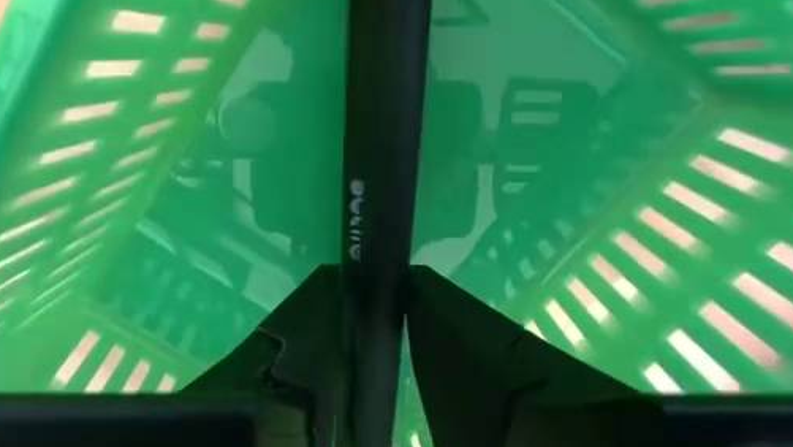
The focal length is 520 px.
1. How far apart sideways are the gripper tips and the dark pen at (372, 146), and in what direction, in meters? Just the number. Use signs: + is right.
-0.003
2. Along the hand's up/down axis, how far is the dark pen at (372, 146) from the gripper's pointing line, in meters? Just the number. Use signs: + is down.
-0.033
